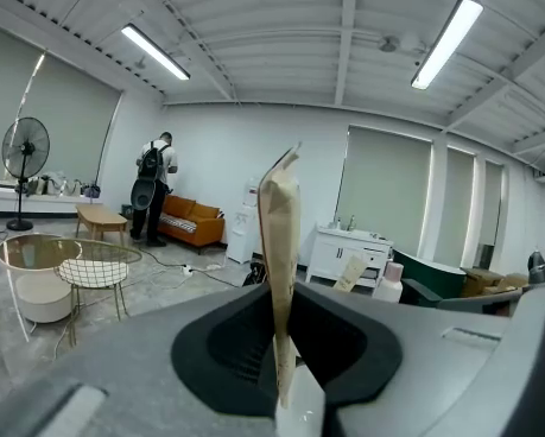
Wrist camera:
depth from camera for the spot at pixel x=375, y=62 Looks like 1.50 meters.
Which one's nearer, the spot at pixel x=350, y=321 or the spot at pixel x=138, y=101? The spot at pixel x=350, y=321 is closer.
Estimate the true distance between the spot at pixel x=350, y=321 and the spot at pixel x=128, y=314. Around 1.68 meters.
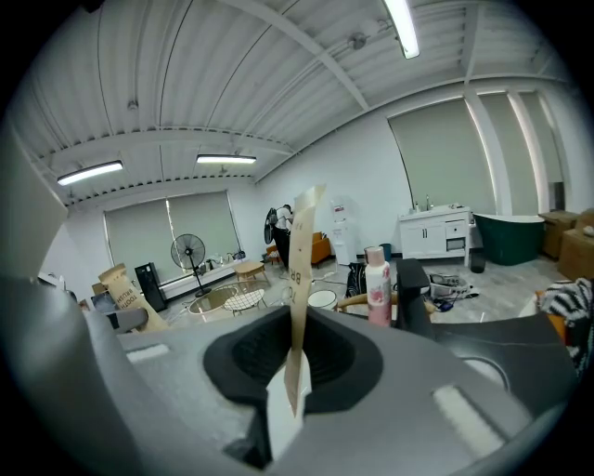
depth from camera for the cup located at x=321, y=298 Looks like 0.36 meters.
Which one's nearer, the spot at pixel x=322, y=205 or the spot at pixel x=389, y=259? The spot at pixel x=389, y=259 is closer.
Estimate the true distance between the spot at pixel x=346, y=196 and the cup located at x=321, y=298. Around 2.80 meters.
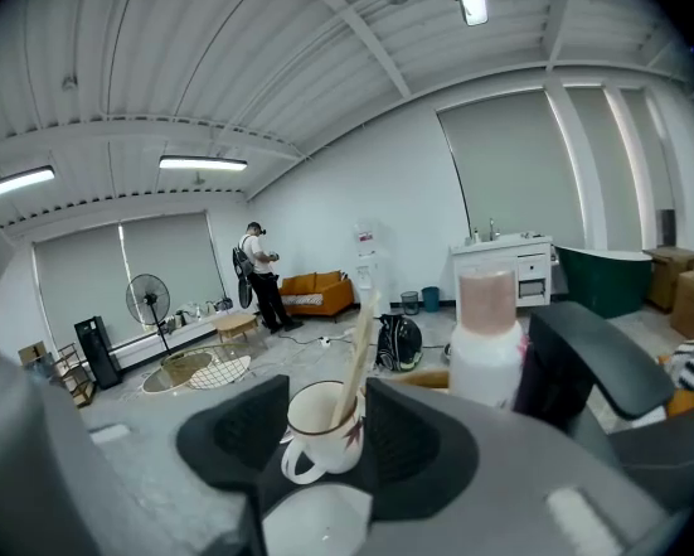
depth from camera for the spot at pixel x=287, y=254 Looks like 3.85 meters.
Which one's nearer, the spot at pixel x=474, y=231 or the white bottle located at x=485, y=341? The white bottle located at x=485, y=341 is closer.
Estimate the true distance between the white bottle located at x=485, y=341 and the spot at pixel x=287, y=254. Around 4.02 meters.
